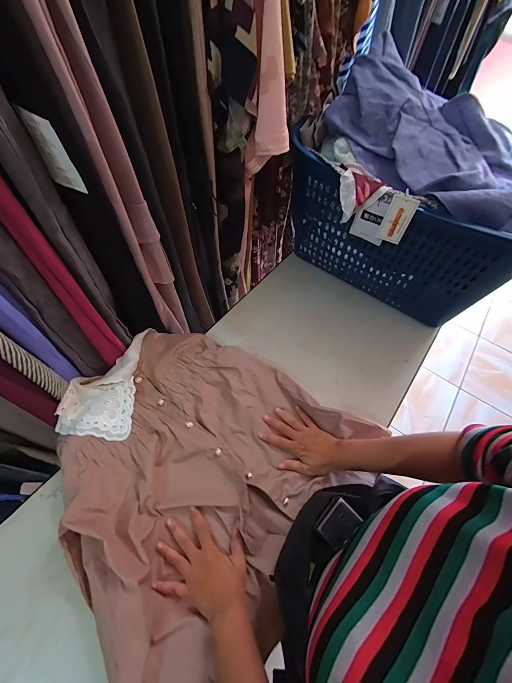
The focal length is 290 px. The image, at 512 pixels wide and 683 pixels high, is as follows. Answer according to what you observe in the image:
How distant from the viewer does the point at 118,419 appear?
1.812 ft

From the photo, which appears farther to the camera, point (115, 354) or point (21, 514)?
point (115, 354)

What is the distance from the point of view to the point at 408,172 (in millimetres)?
519

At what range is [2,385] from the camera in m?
0.420

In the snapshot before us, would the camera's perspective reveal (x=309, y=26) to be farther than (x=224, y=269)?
No

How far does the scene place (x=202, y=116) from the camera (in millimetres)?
439

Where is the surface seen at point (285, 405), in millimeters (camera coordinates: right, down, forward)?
(63, 136, 605)

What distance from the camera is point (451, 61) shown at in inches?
36.50

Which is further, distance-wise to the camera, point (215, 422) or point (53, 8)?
point (215, 422)

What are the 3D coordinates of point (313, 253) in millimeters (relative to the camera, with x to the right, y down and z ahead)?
(153, -236, 761)

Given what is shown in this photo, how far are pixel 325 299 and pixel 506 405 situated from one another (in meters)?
1.282

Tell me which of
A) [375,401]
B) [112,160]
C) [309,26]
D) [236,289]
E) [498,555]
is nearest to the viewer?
[498,555]

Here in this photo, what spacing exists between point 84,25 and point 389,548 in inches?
23.89

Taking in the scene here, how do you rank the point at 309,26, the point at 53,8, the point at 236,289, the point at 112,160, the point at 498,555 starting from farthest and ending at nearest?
the point at 236,289, the point at 309,26, the point at 112,160, the point at 53,8, the point at 498,555

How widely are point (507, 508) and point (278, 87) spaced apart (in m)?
0.583

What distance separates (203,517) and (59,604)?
0.231m

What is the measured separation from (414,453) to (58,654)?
58.6 cm

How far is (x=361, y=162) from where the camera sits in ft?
1.830

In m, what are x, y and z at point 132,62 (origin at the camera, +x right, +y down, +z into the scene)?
(-0.146, -0.329, 0.337)

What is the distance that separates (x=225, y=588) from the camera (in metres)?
0.419

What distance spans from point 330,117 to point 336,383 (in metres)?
0.549

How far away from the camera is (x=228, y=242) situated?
680 millimetres

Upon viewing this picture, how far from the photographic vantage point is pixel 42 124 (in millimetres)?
299
